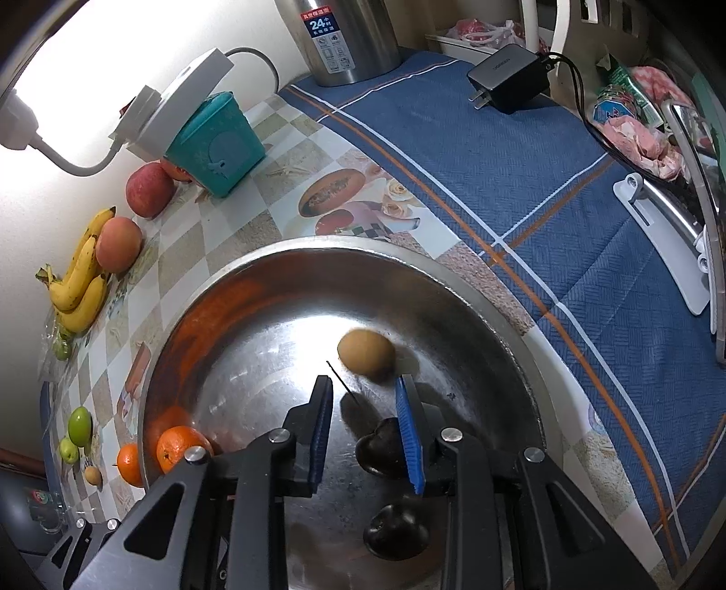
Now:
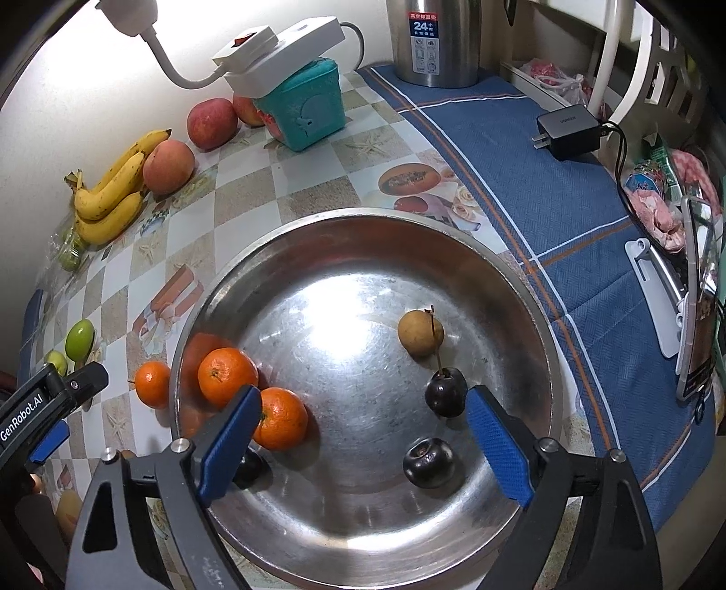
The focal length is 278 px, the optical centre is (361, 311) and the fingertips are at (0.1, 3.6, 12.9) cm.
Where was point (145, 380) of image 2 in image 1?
[125, 463]
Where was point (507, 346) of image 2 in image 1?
[474, 373]
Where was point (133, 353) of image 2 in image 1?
[121, 435]
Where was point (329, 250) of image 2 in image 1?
[249, 302]
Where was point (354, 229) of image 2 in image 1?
[265, 273]
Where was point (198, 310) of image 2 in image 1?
[146, 392]
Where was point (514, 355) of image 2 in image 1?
[485, 382]
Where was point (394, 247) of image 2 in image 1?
[313, 281]
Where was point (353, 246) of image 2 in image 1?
[271, 291]
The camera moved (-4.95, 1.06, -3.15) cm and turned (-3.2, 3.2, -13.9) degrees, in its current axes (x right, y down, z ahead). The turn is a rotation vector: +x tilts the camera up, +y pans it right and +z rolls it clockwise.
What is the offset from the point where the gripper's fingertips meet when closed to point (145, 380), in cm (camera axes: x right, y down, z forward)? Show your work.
In image 1: (125, 463)
Lens distortion: too large to triangulate
Estimated depth ≈ 15.2 cm
Right of the camera ≈ -15.6 cm
Down from the camera ≈ 4.9 cm
From the fingertips = (right, down, depth) − fingertips = (-15.6, 4.9, 15.2) − (0.1, 3.6, 12.9) = (-15.7, 1.3, 2.3) cm
Is that point where the fingertips would close? no
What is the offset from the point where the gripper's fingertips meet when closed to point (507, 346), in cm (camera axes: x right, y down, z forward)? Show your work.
In image 1: (474, 373)
Lens distortion: too large to triangulate
Estimated depth ≈ 14.6 cm
Right of the camera ≈ 8.5 cm
Down from the camera ≈ 2.1 cm
From the fingertips = (right, down, depth) − fingertips = (8.5, 2.1, 14.6) − (0.1, 3.6, 12.9) = (8.4, -1.5, 1.7) cm
Is that point where the fingertips would close? no
